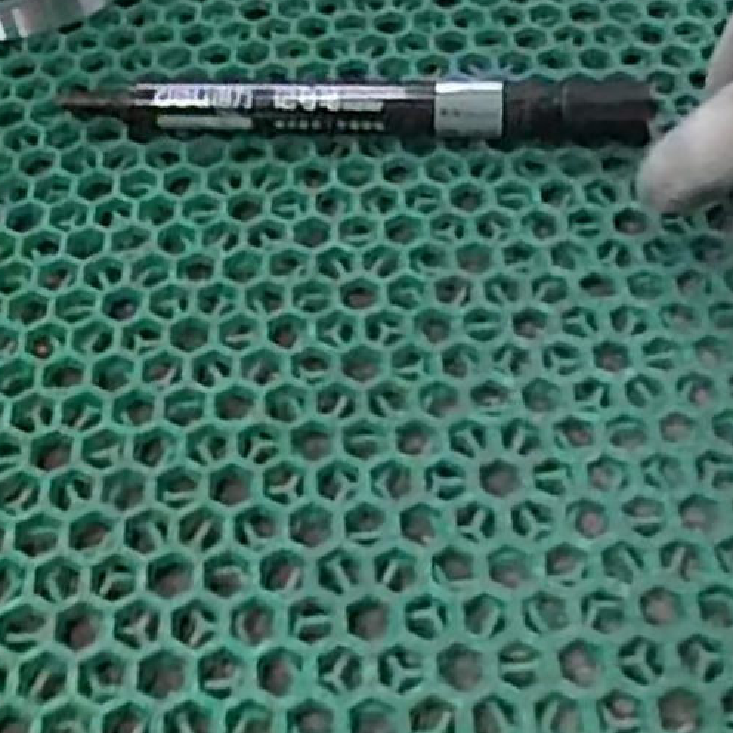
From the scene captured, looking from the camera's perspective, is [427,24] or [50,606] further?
[427,24]

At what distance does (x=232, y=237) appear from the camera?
298mm

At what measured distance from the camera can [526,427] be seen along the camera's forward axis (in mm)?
265

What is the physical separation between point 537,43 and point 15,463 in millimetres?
191

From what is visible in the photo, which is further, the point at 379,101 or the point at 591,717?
the point at 379,101

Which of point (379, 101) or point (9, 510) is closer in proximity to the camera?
point (9, 510)

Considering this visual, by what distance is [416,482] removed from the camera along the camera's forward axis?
0.26 metres

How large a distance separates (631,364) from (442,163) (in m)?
0.08

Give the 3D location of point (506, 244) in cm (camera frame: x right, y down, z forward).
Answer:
(3.7, -3.2, 29.3)

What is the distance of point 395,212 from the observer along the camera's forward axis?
0.982 ft

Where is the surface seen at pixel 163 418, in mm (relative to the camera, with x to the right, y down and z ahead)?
(-47, 12, 267)

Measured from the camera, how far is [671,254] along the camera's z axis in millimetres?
288

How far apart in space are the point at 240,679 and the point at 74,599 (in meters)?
0.04

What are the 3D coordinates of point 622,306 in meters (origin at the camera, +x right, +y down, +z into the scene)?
(0.064, -0.015, 0.280)

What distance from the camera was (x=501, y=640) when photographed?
23.7 centimetres

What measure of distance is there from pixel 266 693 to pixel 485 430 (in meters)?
0.08

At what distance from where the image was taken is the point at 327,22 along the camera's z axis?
34.0 cm

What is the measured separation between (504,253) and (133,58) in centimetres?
13.2

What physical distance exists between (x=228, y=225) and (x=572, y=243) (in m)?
0.09

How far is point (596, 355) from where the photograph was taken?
0.28 m

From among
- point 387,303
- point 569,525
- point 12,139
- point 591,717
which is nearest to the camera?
point 591,717

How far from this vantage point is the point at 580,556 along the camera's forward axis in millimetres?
247

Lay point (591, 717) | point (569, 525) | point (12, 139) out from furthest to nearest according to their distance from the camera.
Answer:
point (12, 139), point (569, 525), point (591, 717)
